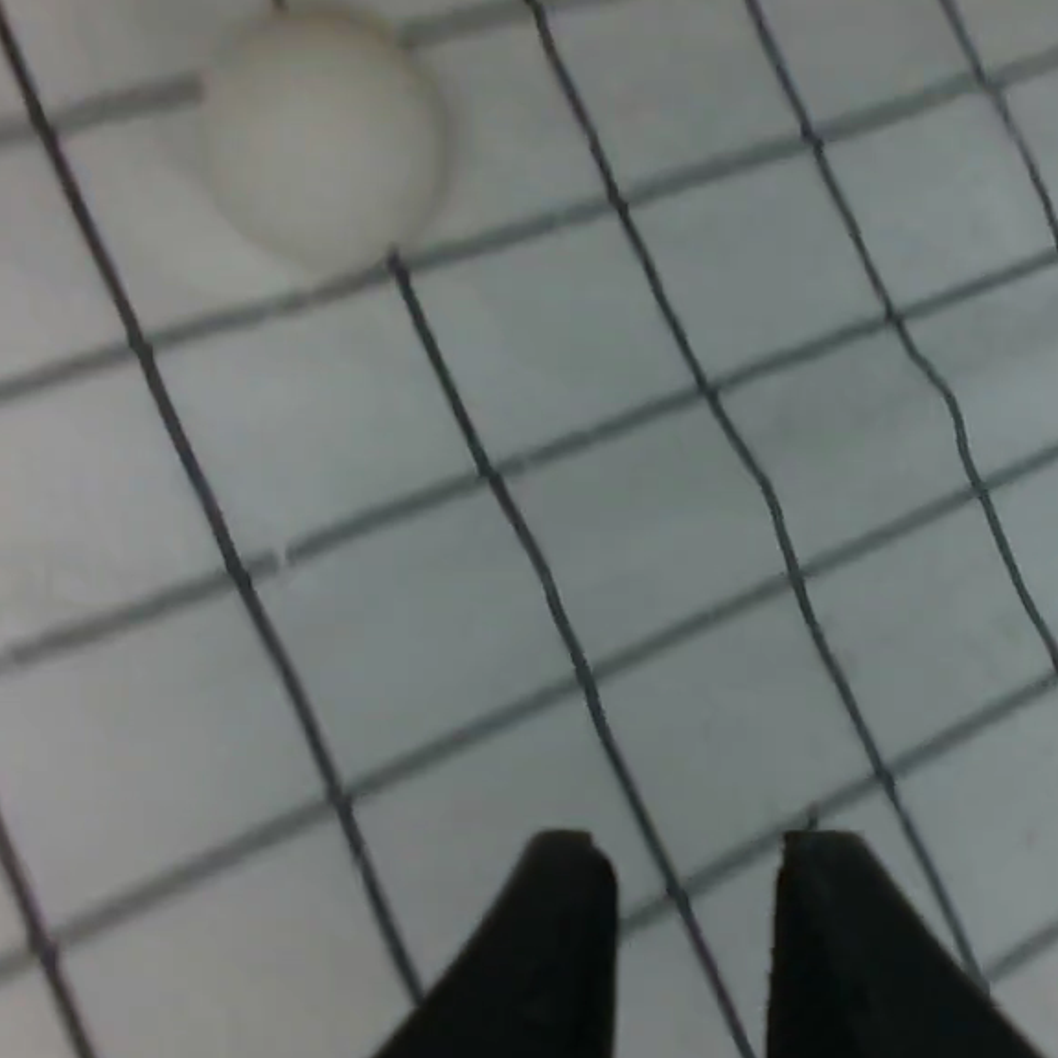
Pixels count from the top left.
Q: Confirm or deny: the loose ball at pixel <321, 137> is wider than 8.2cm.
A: No
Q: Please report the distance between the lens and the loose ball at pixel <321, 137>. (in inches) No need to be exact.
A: 11in from the camera.
